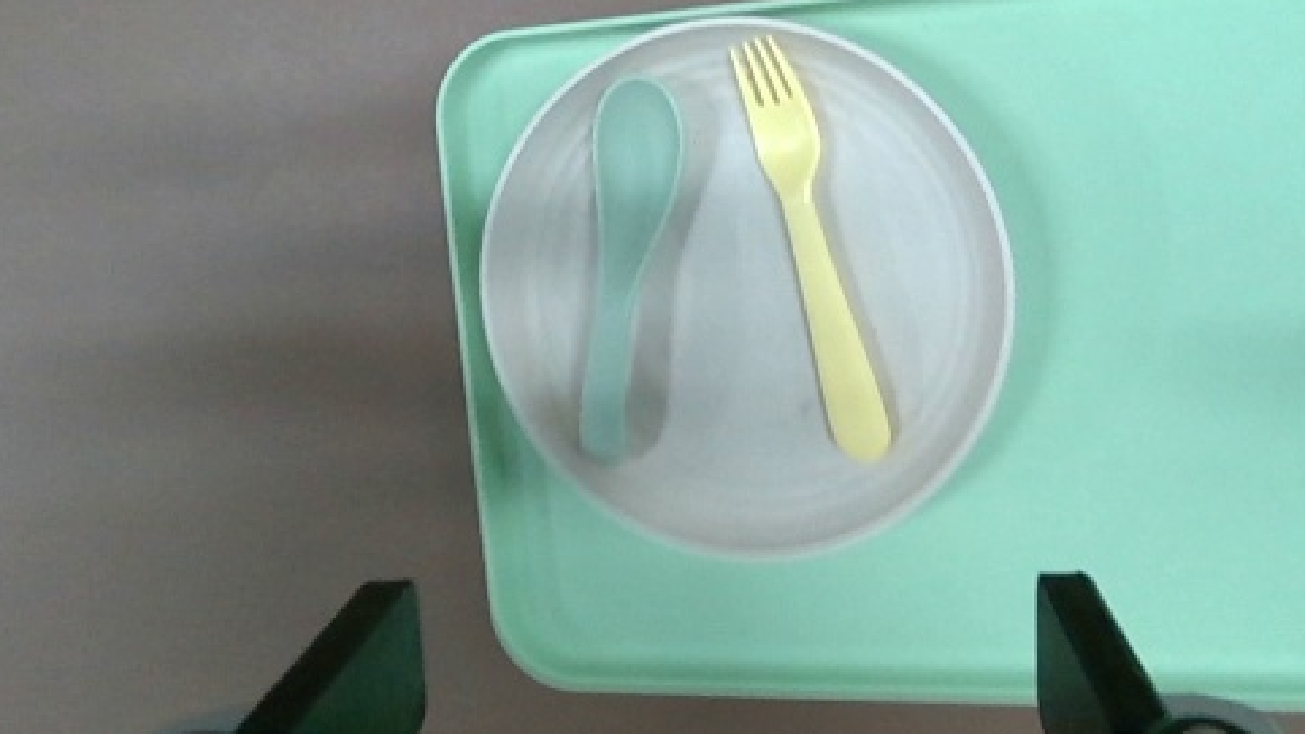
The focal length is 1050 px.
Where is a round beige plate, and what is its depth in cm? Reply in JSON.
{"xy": [732, 375], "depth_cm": 40.9}
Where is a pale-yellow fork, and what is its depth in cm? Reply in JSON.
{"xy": [819, 258], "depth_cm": 39.0}
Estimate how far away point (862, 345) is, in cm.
39.1
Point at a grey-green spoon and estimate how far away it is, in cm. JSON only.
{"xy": [626, 264], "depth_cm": 39.2}
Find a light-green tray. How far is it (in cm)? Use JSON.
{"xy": [1227, 320], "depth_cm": 37.3}
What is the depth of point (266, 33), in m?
0.440
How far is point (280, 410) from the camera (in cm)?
45.7
